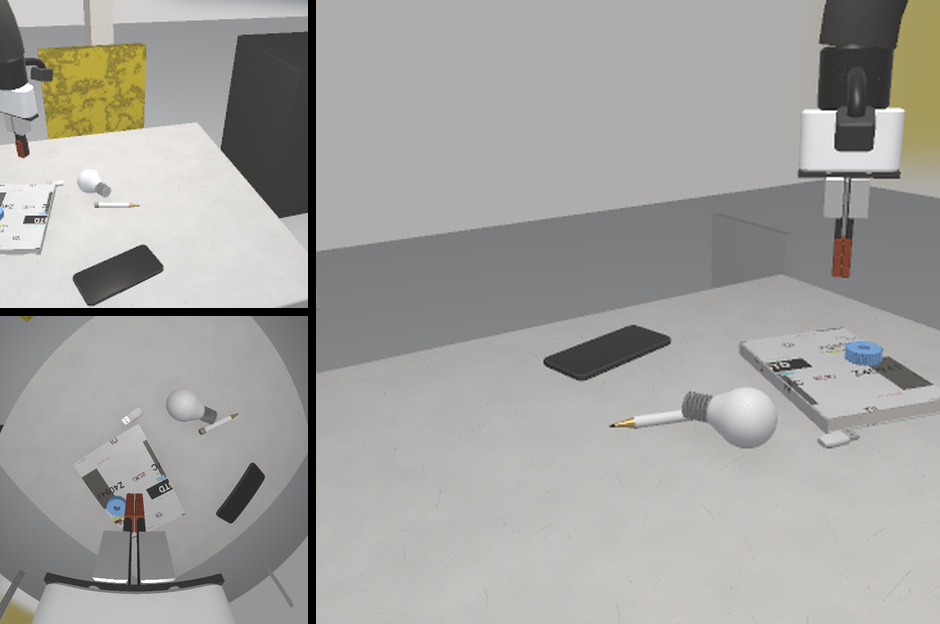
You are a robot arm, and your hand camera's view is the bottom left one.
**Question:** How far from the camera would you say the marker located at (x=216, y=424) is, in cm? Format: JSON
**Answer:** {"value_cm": 25.0}

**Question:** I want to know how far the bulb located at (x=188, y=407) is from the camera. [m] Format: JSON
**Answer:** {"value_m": 0.196}

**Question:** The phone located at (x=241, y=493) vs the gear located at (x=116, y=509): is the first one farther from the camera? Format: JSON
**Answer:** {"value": true}

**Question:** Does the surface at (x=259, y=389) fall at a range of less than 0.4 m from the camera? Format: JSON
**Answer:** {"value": true}

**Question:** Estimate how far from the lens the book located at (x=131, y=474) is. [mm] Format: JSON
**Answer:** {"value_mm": 255}

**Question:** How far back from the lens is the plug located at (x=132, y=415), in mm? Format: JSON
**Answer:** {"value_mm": 232}

